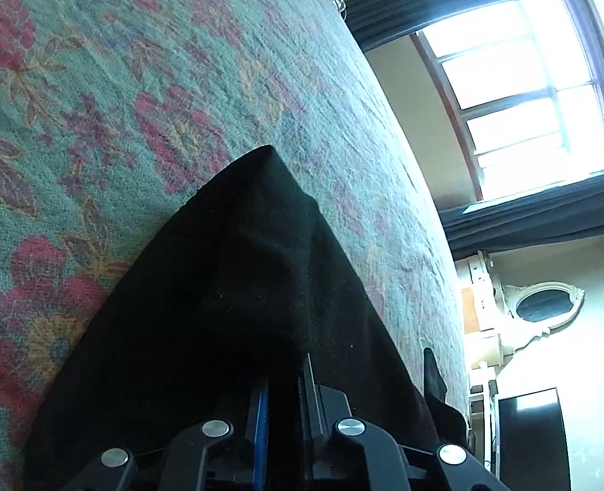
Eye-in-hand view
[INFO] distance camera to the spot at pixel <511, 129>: 8.8 feet
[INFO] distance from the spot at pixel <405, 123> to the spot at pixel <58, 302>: 10.6 feet
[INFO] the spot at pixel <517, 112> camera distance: 8.5 feet
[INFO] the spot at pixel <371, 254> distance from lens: 1.4 feet
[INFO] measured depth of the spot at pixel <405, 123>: 9.5 feet
